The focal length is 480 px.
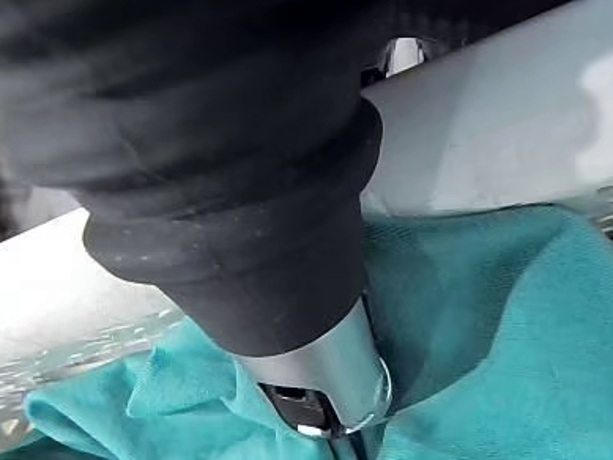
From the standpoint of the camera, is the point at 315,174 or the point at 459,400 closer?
the point at 315,174

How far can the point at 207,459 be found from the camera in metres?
0.13

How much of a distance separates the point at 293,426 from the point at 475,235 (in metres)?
0.05

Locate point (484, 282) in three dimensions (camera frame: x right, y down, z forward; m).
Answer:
(0.033, 0.010, 0.084)

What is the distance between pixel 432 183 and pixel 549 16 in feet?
0.09

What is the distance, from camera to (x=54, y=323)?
0.10 meters

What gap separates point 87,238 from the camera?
66 mm

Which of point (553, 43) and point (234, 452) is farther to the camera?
point (234, 452)

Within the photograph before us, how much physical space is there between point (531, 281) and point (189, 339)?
74 mm

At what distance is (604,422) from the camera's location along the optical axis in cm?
7.6

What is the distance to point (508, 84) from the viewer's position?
0.07 meters

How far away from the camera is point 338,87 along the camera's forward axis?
54 mm

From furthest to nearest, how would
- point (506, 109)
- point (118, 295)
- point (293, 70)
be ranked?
point (118, 295)
point (506, 109)
point (293, 70)

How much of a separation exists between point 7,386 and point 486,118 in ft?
0.47

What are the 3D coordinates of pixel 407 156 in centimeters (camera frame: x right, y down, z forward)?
(1.6, -1.2, 7.6)

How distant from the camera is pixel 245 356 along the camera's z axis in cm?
7.3

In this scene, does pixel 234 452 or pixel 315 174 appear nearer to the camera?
pixel 315 174

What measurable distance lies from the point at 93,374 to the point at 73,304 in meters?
0.05

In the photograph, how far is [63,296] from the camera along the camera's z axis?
0.321 feet

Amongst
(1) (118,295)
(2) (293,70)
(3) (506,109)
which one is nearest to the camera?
(2) (293,70)

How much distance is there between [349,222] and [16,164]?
3.8 centimetres

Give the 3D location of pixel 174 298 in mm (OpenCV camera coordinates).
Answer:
(-18, 9, 65)

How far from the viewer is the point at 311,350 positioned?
0.07 meters
